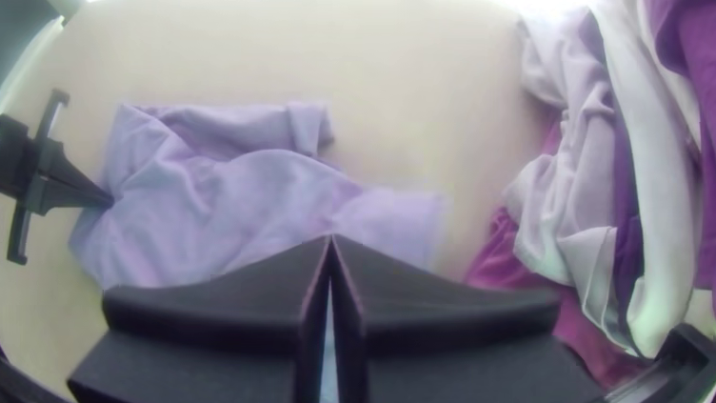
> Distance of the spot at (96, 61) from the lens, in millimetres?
374
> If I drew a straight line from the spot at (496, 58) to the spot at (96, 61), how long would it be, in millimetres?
578
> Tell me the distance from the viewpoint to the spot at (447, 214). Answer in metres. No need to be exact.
0.22
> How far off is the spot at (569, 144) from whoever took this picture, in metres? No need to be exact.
0.16
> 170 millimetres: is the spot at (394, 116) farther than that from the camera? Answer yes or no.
yes
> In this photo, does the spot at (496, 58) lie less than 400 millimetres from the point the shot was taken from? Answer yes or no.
yes
